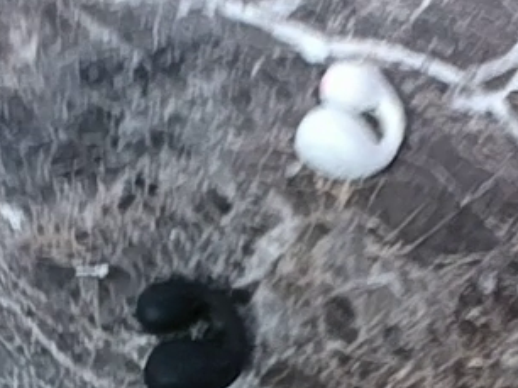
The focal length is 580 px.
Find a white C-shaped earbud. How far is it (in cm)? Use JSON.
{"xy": [336, 143], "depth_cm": 12.2}
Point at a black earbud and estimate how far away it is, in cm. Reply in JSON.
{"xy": [185, 368], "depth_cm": 11.3}
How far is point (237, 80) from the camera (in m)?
0.143
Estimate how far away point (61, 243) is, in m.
0.139
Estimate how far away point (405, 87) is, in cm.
13.5
